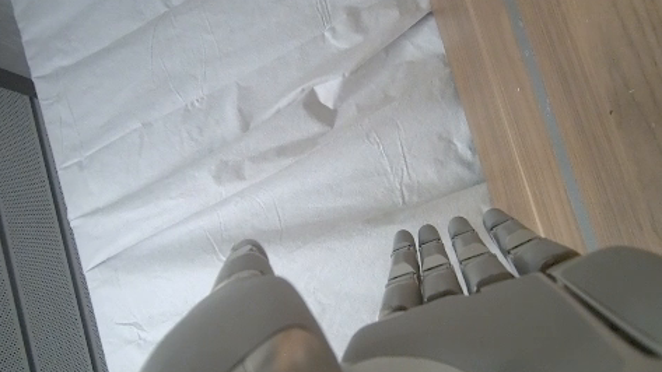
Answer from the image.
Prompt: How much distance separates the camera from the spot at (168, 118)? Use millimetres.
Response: Approximately 699 mm.

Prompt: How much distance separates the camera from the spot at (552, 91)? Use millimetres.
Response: Approximately 253 mm.

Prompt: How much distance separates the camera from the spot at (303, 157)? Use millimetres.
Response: Approximately 607 mm.

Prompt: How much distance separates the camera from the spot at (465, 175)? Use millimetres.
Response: Approximately 554 mm.

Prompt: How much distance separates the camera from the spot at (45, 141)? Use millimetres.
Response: Approximately 1485 mm.

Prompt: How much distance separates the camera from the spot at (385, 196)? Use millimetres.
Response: Approximately 581 mm.

